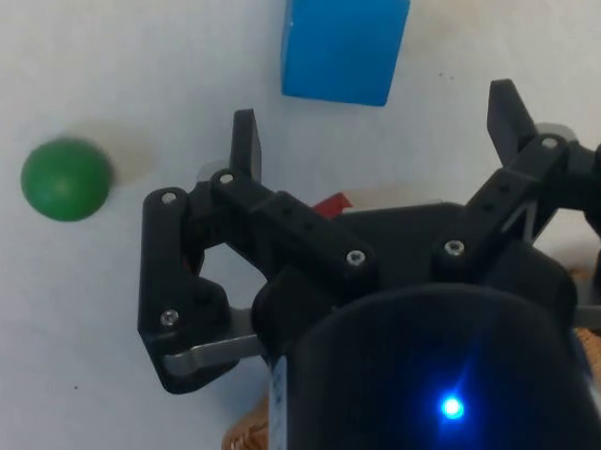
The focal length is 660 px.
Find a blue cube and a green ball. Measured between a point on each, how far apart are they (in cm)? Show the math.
Blue cube: at (342, 27), depth ~ 27.1 cm
Green ball: at (66, 179), depth ~ 33.4 cm
Difference across the image ~ 14.7 cm
Depth difference = 33.4 - 27.1 = 6.3 cm
Total distance = sqrt(difference across the image**2 + depth difference**2) = sqrt(14.7**2 + 6.3**2) = 16.0 cm
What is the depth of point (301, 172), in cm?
37.9
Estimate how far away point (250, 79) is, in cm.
34.4
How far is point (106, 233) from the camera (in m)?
0.401
